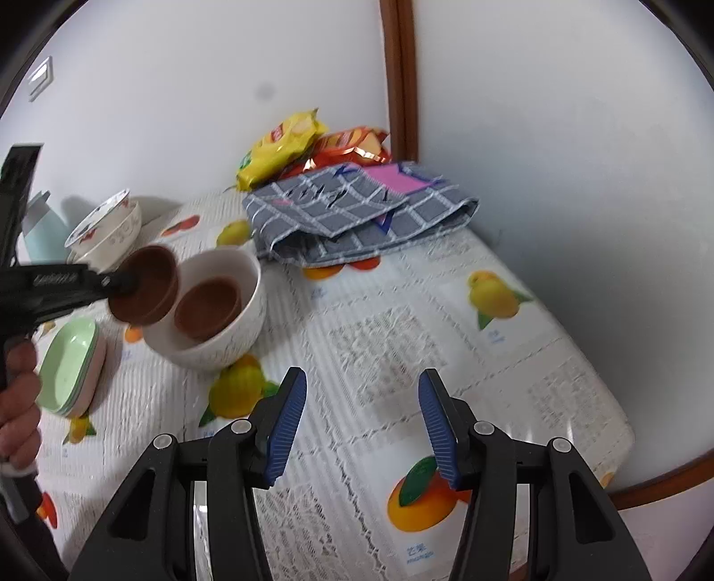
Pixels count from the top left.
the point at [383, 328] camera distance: 23.4 cm
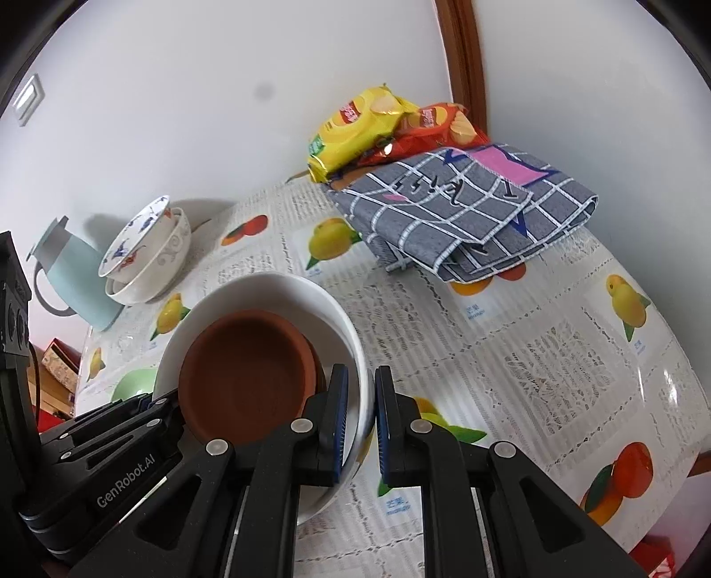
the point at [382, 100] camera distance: 30.3 cm
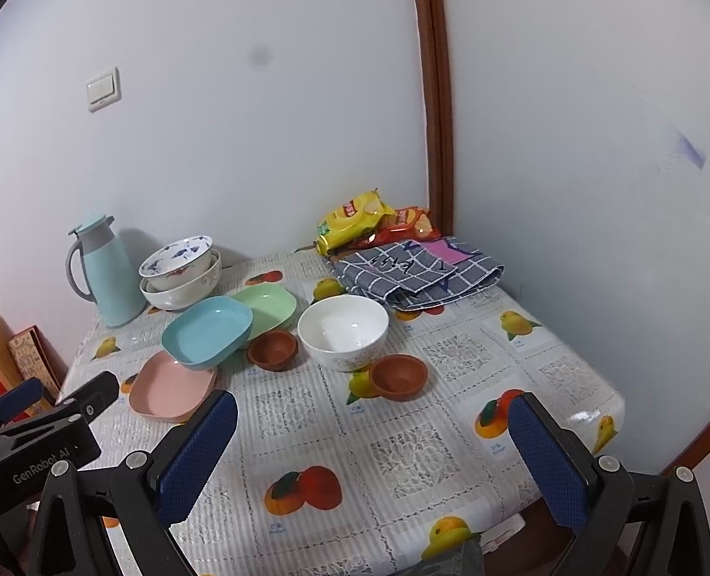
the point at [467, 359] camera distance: 40.8 cm
